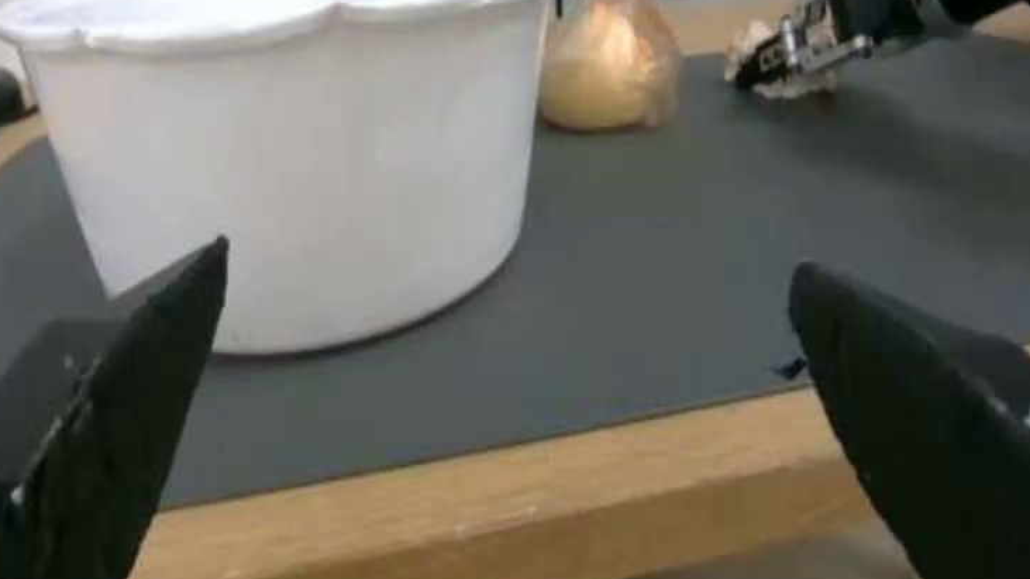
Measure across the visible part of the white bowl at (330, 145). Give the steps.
Actual span ≈ 16.4 cm
Opposite edges: (68, 186), (533, 114)
Span in pixels = √((533 - 68)² + (186 - 114)²) = 471 px
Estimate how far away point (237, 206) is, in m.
0.207
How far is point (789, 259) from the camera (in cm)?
27.3
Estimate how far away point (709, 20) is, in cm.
67.7
